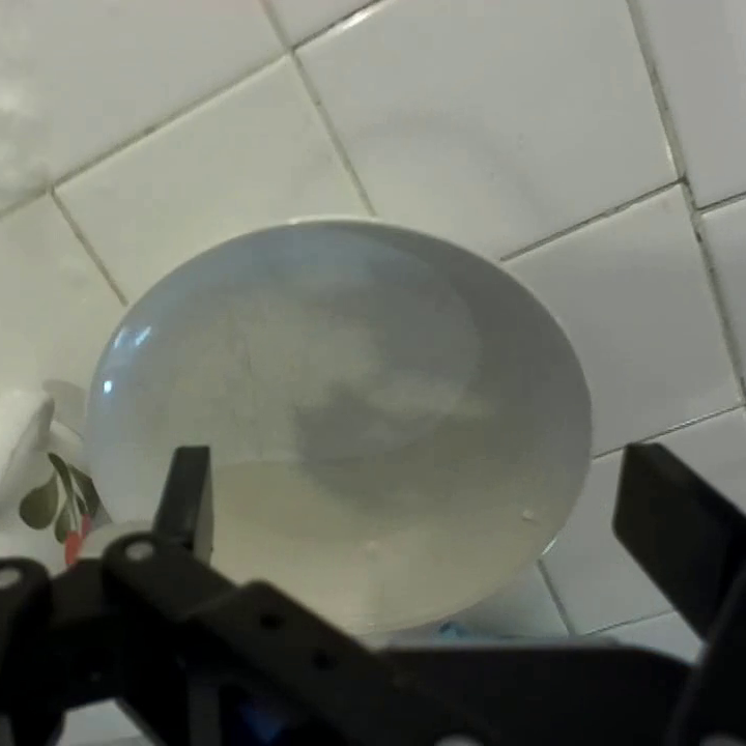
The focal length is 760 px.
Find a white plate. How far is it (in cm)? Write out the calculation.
Pixel: (330, 352)
Edge pixels: (127, 311), (568, 515)
Span in pixels = √((568 - 127)² + (515 - 311)²) = 486 px
Physical span ≈ 20.8 cm
Depth = focal length × physical span / span in pixels = 760 × 20.8 / 486 = 32.5 cm
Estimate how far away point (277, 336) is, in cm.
32.8
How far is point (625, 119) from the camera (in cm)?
28.1
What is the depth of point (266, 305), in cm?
32.1
